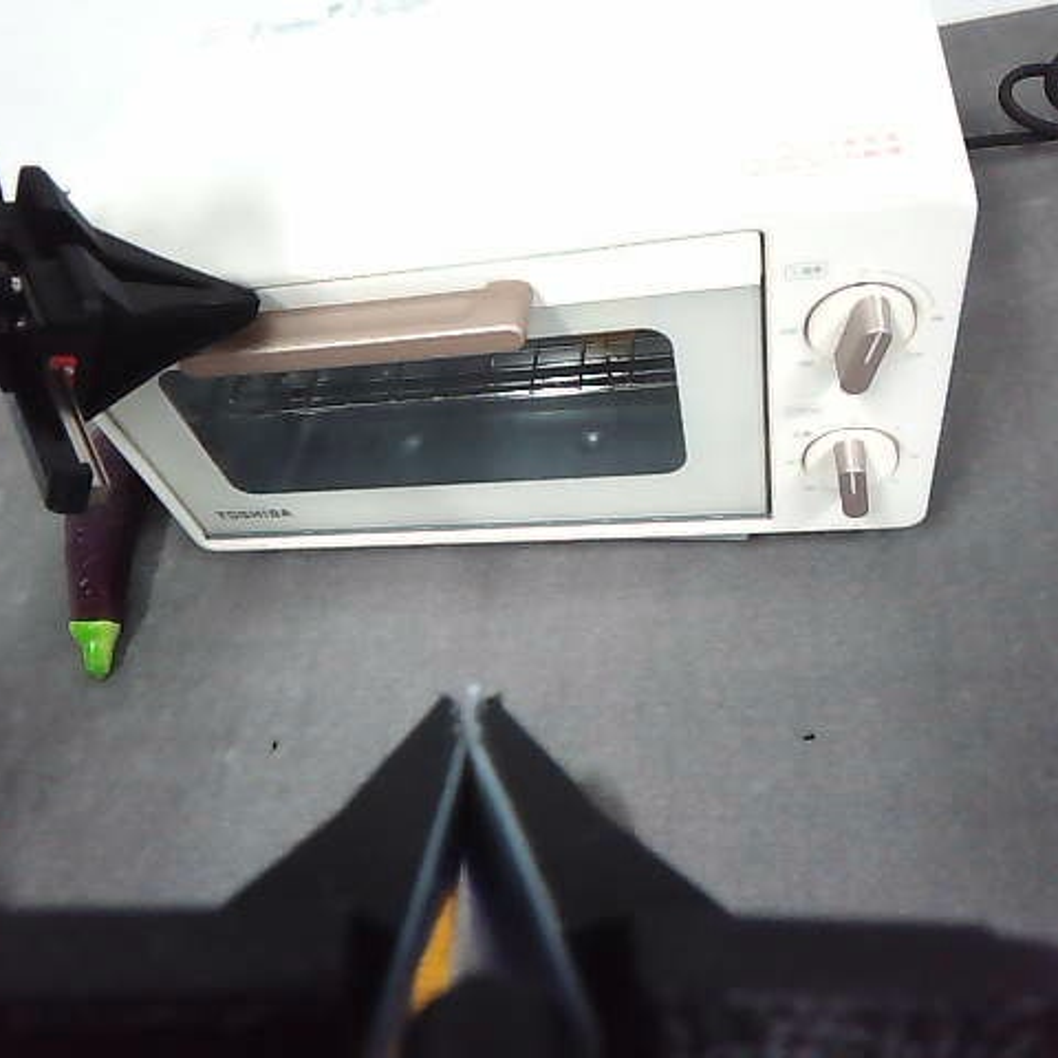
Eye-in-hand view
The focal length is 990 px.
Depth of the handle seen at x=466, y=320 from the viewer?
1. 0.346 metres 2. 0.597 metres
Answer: 1. 0.346 metres
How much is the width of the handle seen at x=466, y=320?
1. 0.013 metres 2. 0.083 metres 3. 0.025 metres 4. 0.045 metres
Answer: 3. 0.025 metres
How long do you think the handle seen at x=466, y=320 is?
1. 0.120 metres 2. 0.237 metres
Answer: 1. 0.120 metres
